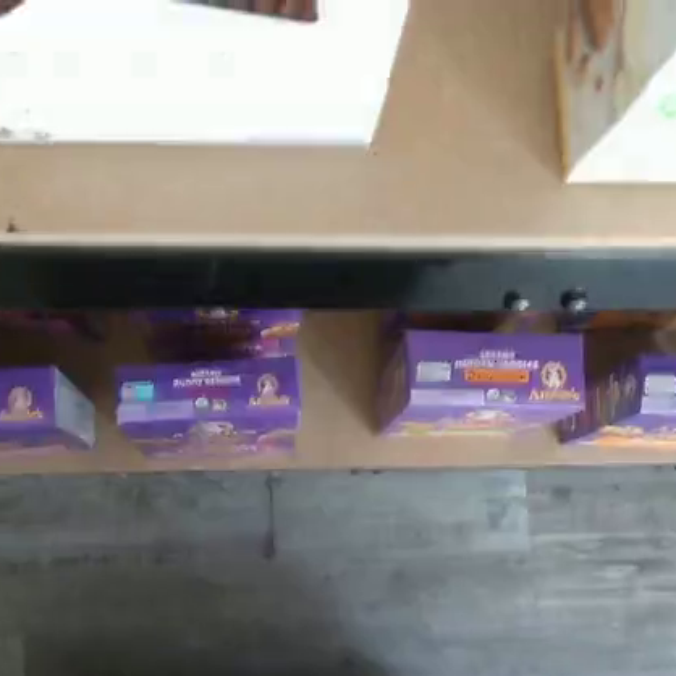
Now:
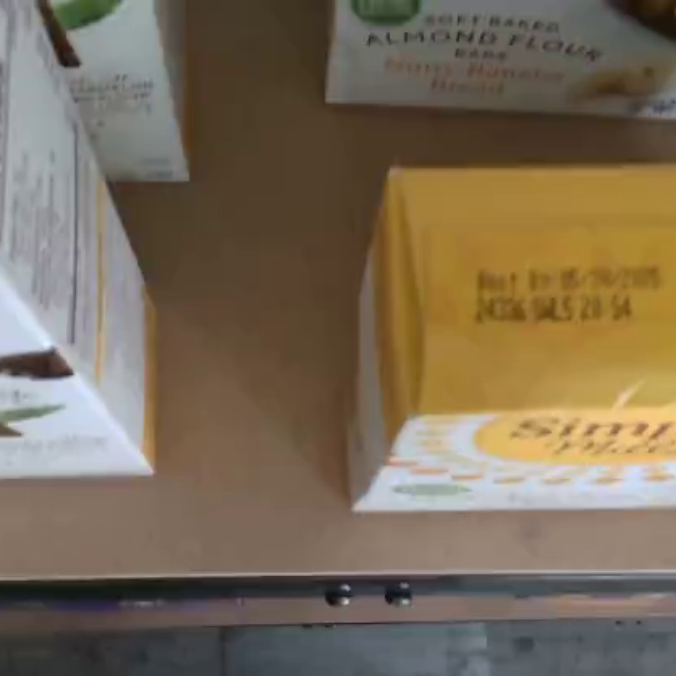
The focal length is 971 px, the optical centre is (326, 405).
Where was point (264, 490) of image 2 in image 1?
[478, 161]
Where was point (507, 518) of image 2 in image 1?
out of view
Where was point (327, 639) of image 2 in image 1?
[371, 487]
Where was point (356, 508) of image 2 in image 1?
[578, 168]
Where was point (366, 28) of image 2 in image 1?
out of view
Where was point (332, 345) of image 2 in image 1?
[540, 23]
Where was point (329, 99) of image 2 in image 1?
out of view
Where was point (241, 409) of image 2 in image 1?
[454, 84]
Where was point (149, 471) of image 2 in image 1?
[370, 136]
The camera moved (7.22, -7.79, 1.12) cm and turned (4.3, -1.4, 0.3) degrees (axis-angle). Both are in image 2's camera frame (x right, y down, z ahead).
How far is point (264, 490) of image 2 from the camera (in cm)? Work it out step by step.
Same point in image 1: (478, 161)
Lens distortion: small
Without the rotation = (478, 161) rotated by (-4.3, 1.4, -0.3) degrees = (499, 236)
Parallax in y = 236 - 490 = -254 px
Pixels from centre = 236 - 405 = -169 px
Depth = (focal length * move down - pixels from centre * move ahead) / parallax = (971 * (-7.79) - (-169) * 1.12) / (-254) = (-7564.09 - (-189.28)) / (-254) = -7374.81 / (-254) = 29.0 cm
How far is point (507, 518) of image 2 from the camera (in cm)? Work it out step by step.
Same point in image 1: out of view, so can't triangulate
Estimated depth ~ 29.2 cm
